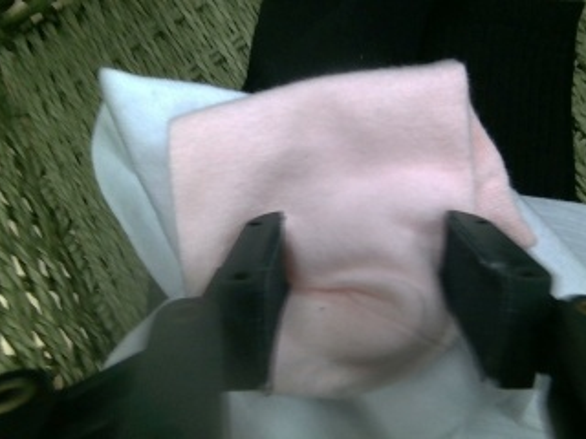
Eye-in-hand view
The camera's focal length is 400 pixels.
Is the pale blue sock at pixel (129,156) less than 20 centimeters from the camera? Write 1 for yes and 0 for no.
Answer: 1
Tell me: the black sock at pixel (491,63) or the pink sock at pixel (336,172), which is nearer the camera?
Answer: pink sock
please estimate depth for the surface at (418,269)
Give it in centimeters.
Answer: 8.7
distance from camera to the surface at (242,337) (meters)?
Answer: 0.073
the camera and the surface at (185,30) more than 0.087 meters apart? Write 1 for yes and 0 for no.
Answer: 1
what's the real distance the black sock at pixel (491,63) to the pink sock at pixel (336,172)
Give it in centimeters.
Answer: 7.9
